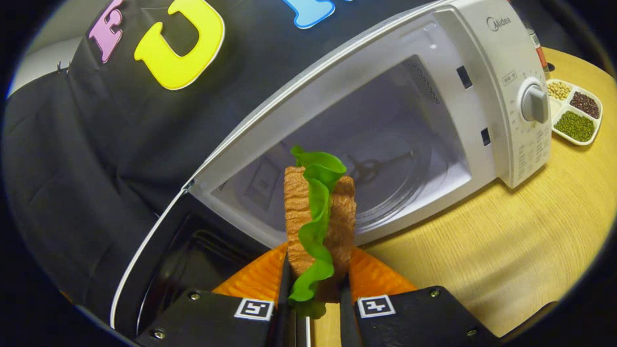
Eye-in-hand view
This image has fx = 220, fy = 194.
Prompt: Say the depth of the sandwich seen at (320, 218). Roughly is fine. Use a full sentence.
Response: From the viewpoint of this photo, the sandwich seen at (320, 218) is 10 cm away.

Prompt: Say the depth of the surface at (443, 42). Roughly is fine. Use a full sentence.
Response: From the viewpoint of this photo, the surface at (443, 42) is 10 cm away.

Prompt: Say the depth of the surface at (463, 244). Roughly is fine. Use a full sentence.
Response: From the viewpoint of this photo, the surface at (463, 244) is 17 cm away.

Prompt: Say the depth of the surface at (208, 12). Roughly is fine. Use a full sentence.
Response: From the viewpoint of this photo, the surface at (208, 12) is 33 cm away.

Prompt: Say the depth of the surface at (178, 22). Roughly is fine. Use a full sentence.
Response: From the viewpoint of this photo, the surface at (178, 22) is 34 cm away.

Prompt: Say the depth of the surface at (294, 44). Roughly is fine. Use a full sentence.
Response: From the viewpoint of this photo, the surface at (294, 44) is 39 cm away.

